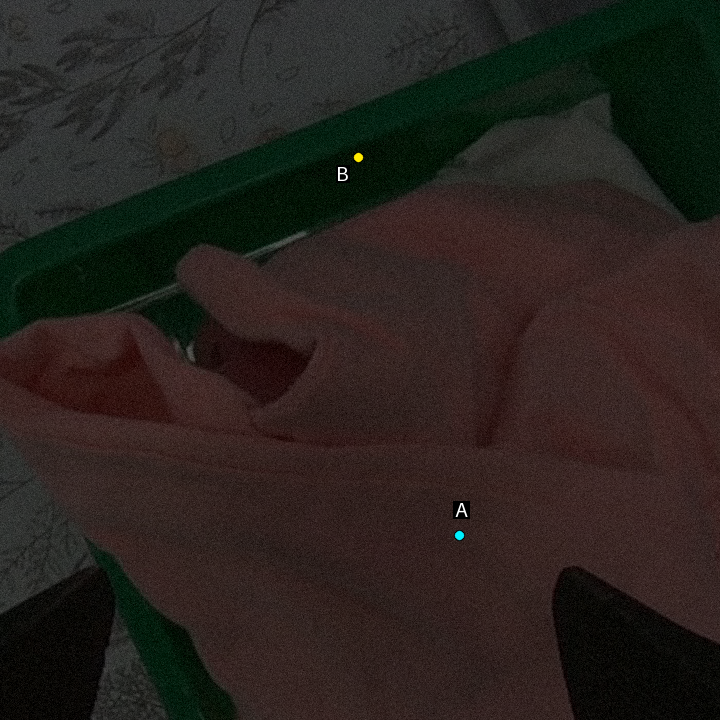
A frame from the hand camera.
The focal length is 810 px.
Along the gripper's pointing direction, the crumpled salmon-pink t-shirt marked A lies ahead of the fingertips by 21mm.
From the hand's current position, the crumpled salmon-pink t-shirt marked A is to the right.
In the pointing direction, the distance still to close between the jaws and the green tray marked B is 158mm.
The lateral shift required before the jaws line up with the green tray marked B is 7mm to the right.
